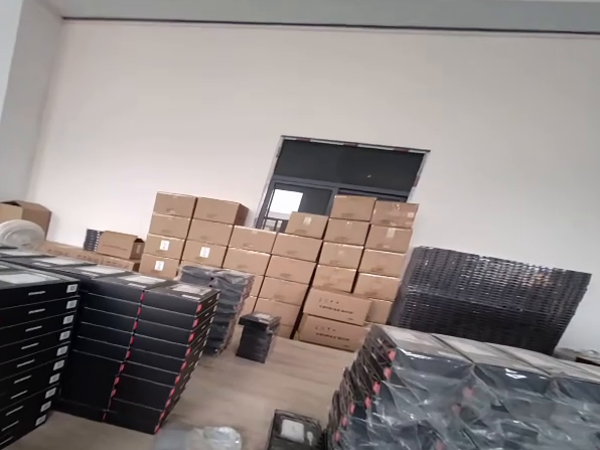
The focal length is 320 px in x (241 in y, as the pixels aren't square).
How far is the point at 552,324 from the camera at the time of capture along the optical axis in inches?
96.85

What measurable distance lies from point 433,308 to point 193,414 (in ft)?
7.242

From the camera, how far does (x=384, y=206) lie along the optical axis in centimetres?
247.2

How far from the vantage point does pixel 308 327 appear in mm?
2059

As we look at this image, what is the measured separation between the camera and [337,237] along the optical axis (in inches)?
97.59

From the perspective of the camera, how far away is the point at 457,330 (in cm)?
227.6

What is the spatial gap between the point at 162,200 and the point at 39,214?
1.597m

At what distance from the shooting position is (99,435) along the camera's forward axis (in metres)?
0.413

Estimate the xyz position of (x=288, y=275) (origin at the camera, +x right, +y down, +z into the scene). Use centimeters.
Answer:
(-9.0, 51.4, 242.3)

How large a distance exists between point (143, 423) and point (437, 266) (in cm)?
253.7

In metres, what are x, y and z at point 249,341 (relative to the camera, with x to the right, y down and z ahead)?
(-0.152, 0.477, 0.922)

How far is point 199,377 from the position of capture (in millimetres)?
715

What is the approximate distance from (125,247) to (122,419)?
2910mm

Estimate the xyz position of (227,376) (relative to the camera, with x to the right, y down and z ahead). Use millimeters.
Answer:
(-186, 529, 756)

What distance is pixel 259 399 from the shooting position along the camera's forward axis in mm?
659

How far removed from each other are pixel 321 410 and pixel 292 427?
15.5cm

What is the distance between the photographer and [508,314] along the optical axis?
2414 mm
